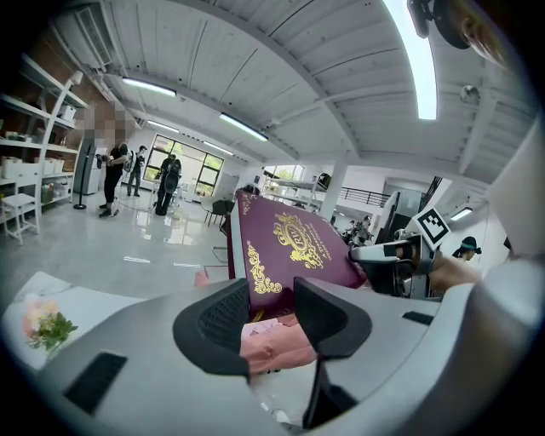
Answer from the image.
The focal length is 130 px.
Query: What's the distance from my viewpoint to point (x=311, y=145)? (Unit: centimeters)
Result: 311.4 centimeters
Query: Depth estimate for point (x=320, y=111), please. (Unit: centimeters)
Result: 183.9 centimeters
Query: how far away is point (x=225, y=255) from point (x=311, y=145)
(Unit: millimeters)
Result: 3354 millimeters
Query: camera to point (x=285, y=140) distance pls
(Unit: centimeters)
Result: 335.9 centimeters
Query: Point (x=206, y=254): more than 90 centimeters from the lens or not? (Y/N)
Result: Y
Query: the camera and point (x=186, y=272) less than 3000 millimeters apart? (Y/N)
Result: Y
